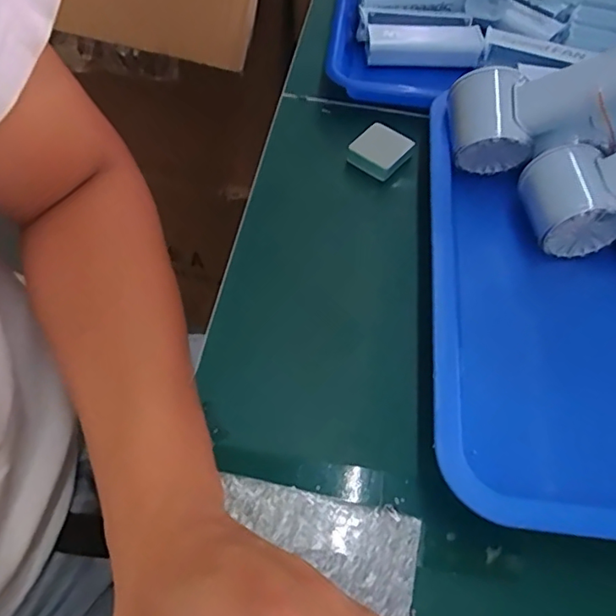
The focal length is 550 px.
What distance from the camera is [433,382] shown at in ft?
0.97

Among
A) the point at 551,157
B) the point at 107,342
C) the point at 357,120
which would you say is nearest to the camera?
the point at 107,342

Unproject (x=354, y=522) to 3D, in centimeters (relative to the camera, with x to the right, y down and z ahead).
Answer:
(2.4, 10.9, 28.6)

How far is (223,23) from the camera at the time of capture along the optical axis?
496 millimetres

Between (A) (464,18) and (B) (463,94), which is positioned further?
(A) (464,18)

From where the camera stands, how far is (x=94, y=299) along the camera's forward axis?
11.79 inches

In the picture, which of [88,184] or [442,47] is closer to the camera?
[88,184]

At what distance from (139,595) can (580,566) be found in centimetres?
21.4

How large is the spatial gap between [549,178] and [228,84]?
33.1 cm

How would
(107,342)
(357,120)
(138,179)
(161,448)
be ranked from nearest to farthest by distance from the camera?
(161,448) → (107,342) → (138,179) → (357,120)

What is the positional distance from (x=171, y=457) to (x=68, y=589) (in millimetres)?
212

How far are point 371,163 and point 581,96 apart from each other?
15.0 centimetres

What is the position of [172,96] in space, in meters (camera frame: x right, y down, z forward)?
(-0.139, -0.217, 0.564)

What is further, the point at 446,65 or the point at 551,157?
the point at 446,65

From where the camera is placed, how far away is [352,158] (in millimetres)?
426

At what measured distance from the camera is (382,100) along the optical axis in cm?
45.8

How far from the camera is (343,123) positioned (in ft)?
1.49

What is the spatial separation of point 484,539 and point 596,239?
208 mm

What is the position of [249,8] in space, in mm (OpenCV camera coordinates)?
(-53, -273, 499)

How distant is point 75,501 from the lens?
1.242 ft

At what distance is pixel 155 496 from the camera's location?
24.4 cm

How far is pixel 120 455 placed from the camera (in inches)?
9.94

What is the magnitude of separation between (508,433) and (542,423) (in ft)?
0.09
